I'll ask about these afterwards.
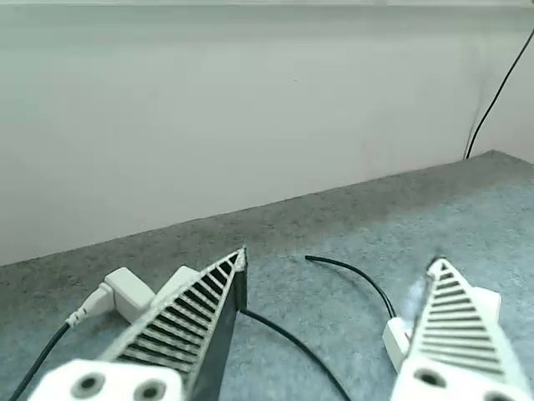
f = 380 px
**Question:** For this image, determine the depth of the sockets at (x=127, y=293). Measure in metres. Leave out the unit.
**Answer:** 0.30

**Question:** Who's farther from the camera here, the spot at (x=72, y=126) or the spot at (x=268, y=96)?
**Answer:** spot at (x=268, y=96)

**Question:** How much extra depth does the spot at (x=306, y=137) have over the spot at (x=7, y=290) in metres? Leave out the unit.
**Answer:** 0.16

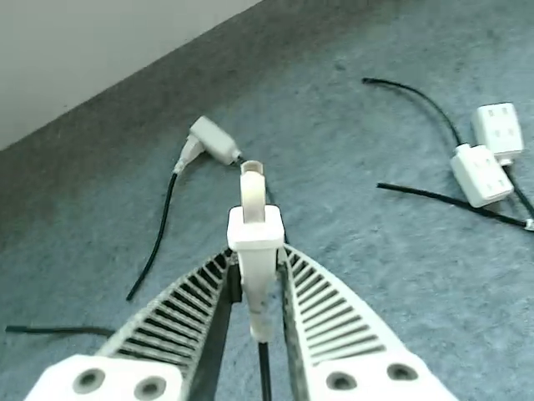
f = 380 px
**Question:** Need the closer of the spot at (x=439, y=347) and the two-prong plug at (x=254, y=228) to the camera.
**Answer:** two-prong plug at (x=254, y=228)

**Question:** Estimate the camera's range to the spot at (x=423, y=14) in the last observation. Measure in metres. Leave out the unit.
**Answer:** 0.41

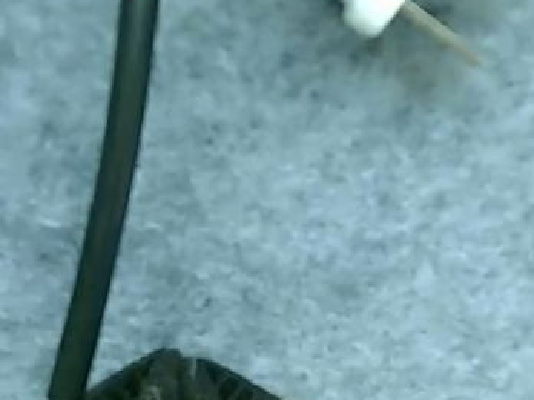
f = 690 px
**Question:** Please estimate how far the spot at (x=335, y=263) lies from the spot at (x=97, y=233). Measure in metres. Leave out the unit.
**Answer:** 0.04

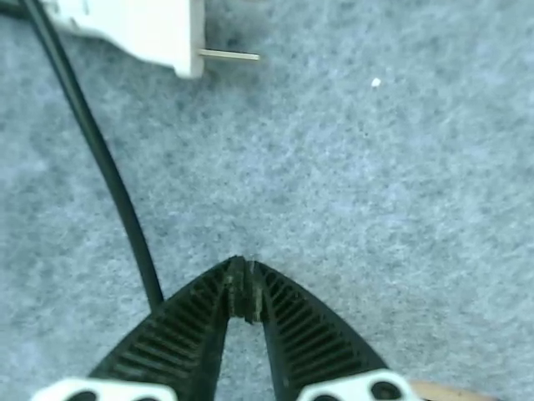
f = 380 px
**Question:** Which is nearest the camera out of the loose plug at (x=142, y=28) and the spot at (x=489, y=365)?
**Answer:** loose plug at (x=142, y=28)

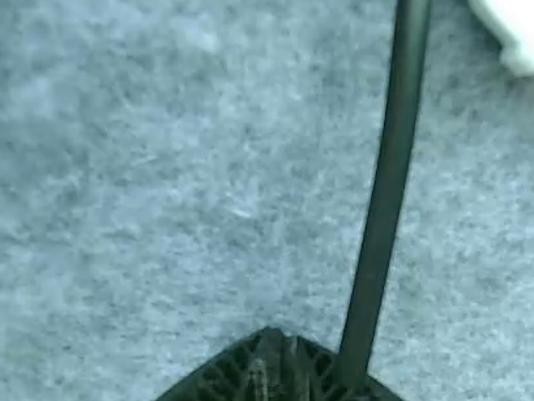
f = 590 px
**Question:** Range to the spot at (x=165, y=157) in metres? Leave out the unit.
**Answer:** 0.11

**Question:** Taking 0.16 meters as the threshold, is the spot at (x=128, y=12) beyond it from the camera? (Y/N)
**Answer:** N

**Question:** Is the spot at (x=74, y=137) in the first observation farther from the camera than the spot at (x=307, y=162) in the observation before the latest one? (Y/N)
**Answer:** Y

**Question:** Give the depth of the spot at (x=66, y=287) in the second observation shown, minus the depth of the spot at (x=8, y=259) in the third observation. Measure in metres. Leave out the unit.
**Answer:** 0.26

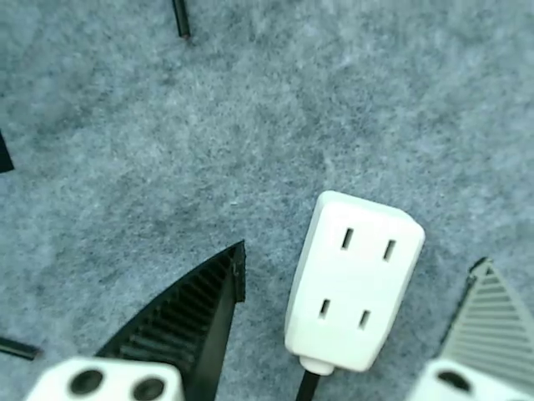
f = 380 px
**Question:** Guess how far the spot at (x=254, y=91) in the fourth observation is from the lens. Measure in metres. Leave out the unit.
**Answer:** 0.10

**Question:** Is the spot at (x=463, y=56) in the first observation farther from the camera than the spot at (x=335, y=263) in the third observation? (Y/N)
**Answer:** Y

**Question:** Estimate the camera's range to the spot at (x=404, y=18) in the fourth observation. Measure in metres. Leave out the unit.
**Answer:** 0.09

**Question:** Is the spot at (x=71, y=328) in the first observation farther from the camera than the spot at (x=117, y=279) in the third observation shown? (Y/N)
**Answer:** Y

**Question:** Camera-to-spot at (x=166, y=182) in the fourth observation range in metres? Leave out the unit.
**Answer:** 0.11

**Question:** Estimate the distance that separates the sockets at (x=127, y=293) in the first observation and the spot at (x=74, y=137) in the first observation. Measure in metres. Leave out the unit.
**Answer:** 0.18

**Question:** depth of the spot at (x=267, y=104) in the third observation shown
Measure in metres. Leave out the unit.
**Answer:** 0.10

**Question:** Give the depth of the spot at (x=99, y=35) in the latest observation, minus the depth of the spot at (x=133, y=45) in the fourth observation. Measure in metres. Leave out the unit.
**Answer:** 0.03

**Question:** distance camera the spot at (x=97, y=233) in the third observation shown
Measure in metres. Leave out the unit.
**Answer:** 0.11

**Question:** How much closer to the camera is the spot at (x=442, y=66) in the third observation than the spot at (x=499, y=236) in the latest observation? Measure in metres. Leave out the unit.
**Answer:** 0.02

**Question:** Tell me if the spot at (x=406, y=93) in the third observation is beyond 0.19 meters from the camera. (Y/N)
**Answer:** N

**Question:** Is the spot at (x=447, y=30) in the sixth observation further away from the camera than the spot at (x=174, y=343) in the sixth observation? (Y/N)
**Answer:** Y

